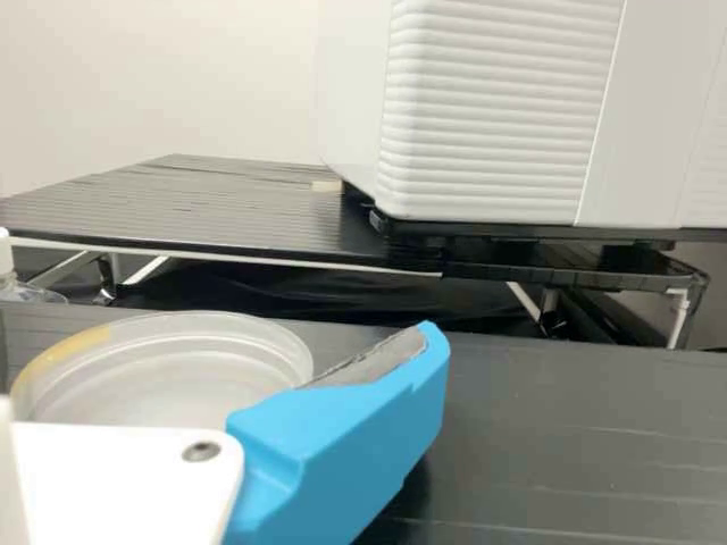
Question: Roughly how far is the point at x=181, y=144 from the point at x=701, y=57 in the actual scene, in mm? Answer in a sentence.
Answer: The point at x=181, y=144 and the point at x=701, y=57 sit about 894 mm from each other.

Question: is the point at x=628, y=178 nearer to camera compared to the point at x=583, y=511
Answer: no

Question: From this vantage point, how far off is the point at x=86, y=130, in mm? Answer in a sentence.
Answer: Measured from the camera, the point at x=86, y=130 is 988 mm away.

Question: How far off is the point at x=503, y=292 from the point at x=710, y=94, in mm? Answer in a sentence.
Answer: The segment joining the point at x=710, y=94 and the point at x=503, y=292 has a length of 543 mm.

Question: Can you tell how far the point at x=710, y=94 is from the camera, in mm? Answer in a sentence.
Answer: The range from the camera to the point at x=710, y=94 is 309 mm.

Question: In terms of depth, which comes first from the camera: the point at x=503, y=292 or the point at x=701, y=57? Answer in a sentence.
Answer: Measured from the camera, the closer of the point at x=503, y=292 and the point at x=701, y=57 is the point at x=701, y=57.

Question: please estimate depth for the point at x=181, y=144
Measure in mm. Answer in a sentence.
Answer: The estimated depth of the point at x=181, y=144 from the camera is 994 mm.

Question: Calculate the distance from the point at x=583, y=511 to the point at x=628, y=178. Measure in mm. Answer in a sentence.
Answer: The 3D distance between the point at x=583, y=511 and the point at x=628, y=178 comes to 243 mm.

